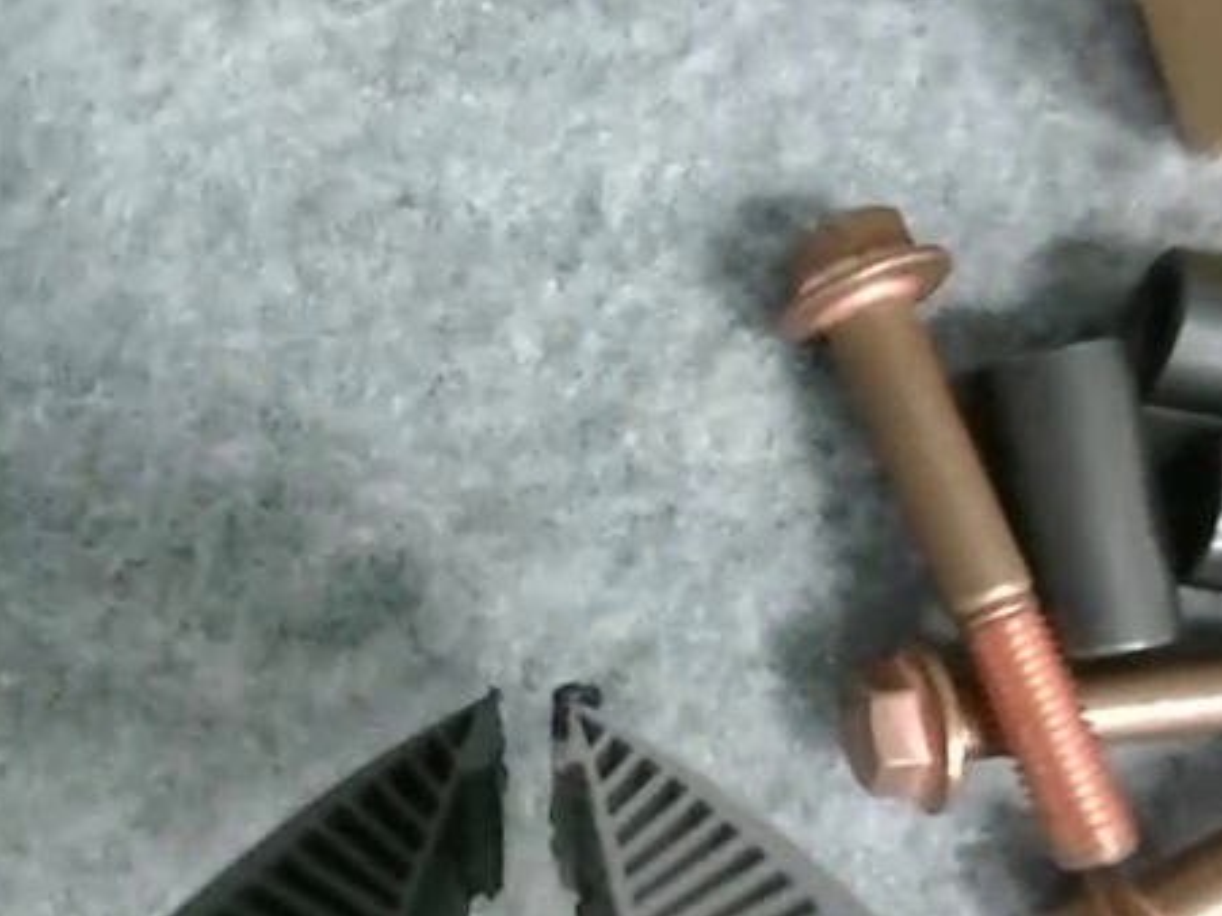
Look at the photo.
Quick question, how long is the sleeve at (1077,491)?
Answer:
1.3 in
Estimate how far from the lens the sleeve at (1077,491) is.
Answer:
5.3 in
